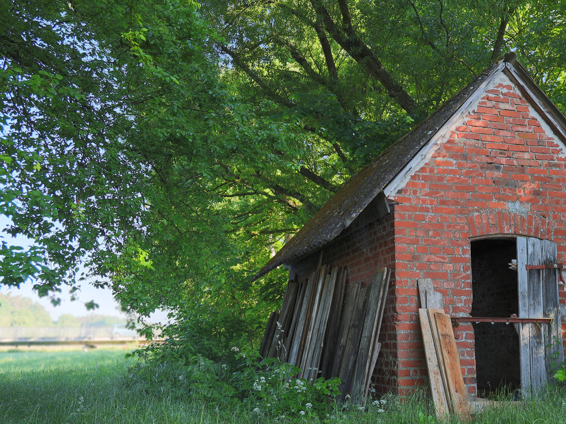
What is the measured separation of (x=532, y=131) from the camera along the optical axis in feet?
26.6

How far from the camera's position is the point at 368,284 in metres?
8.12

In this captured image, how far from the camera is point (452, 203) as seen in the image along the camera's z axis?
25.3ft

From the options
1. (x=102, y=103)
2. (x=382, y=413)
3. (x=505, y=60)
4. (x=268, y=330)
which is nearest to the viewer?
(x=382, y=413)

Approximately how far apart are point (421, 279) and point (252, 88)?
10.1m

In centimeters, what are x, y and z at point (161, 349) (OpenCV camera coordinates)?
(-207, 237, 1038)

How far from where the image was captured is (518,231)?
775 centimetres

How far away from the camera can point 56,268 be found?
8854 millimetres

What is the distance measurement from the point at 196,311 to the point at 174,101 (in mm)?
4773

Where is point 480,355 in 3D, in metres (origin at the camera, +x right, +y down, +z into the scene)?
(4.04, 2.93, 11.57)

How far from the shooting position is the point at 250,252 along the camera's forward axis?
1851 centimetres

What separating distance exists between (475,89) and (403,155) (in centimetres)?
146

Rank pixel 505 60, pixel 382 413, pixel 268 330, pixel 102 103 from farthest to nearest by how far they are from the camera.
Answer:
1. pixel 268 330
2. pixel 102 103
3. pixel 505 60
4. pixel 382 413

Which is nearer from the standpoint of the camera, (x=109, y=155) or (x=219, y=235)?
(x=109, y=155)

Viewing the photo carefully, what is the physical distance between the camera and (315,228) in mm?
10575

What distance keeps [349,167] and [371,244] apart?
698 centimetres

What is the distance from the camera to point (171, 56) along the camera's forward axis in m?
10.0

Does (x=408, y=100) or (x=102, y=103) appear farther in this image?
(x=408, y=100)

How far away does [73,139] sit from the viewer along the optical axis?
9.12m

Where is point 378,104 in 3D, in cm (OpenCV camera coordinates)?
(262, -297, 1559)

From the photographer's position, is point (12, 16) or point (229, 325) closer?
point (12, 16)

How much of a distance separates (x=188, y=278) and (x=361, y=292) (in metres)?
4.70

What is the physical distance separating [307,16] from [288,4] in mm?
859
